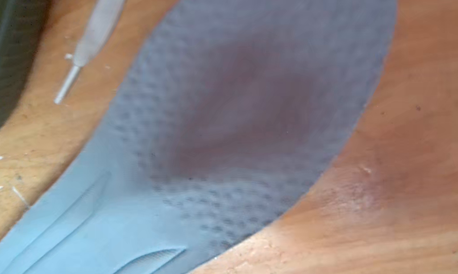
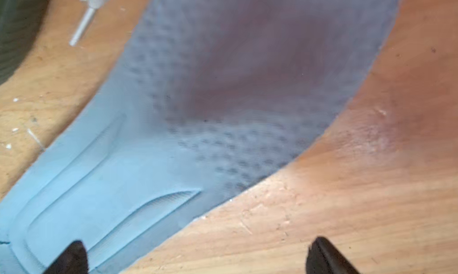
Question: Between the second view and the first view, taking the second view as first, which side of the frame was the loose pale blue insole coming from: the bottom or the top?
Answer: The top

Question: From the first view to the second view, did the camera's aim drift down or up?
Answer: Down

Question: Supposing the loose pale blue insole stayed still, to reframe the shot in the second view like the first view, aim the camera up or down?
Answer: Up

